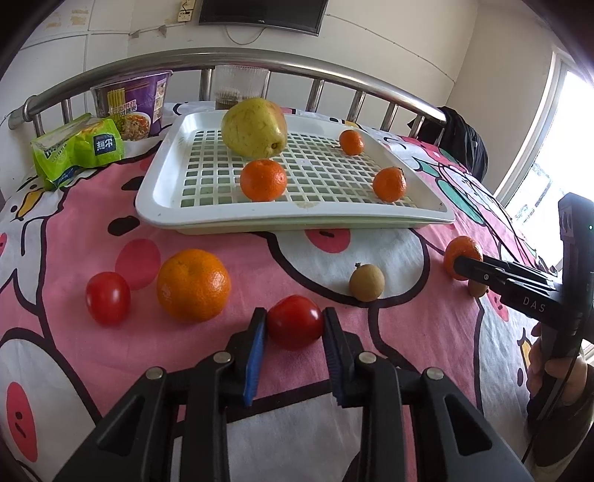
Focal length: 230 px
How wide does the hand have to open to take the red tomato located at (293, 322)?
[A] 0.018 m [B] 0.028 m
[B]
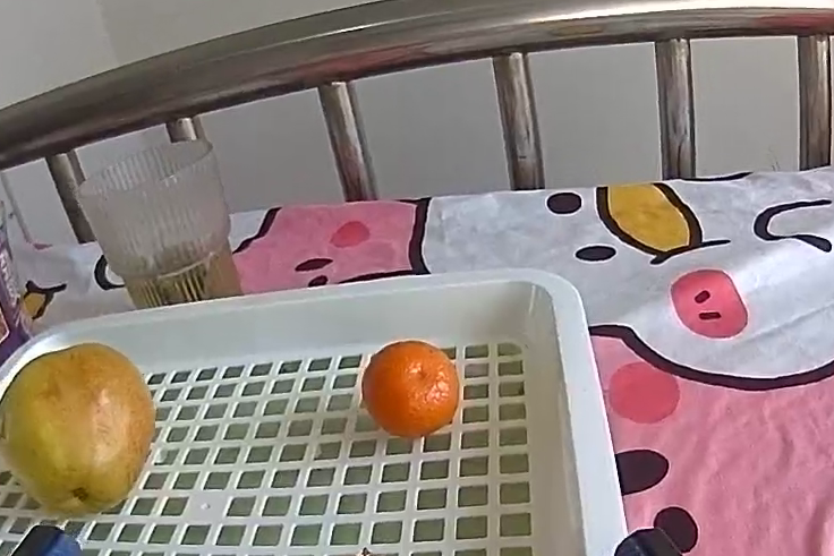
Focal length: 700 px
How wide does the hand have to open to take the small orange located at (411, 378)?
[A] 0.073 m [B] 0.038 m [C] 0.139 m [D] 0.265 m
[B]
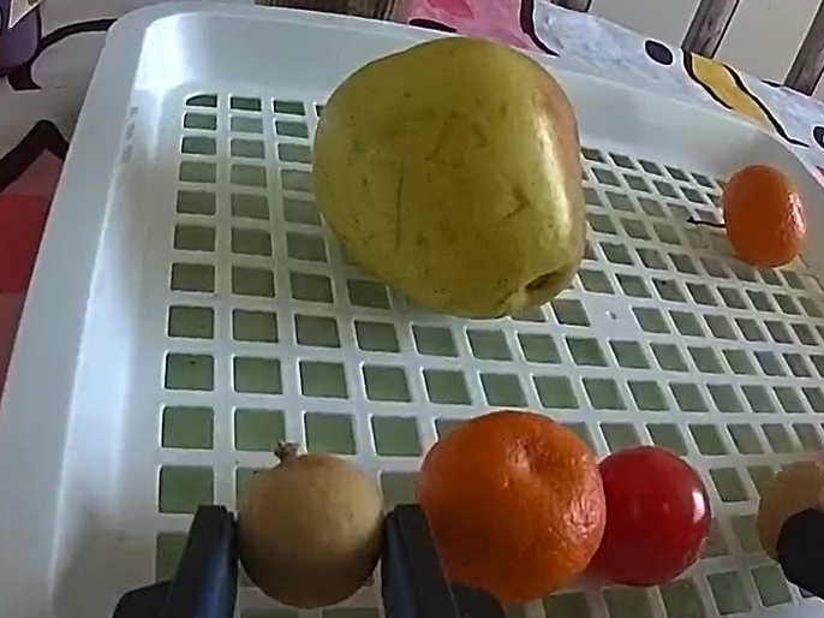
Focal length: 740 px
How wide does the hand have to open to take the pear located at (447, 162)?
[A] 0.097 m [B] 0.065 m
[B]
